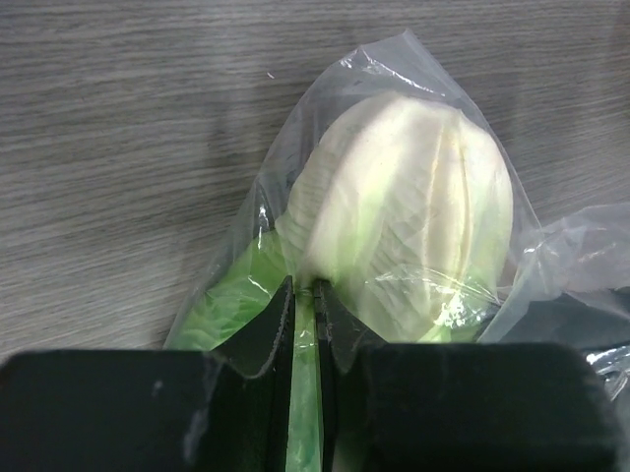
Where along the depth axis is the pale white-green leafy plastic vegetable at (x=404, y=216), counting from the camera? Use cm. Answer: 15.2 centimetres.
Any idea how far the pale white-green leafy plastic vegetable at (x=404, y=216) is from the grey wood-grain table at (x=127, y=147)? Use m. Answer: 0.107 metres.
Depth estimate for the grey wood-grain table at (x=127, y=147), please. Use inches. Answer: 5.5 inches.
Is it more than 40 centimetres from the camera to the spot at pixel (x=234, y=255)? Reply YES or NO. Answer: NO.
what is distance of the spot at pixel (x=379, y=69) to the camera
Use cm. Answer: 17.0 centimetres.
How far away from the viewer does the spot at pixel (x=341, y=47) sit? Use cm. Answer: 16.0 centimetres.
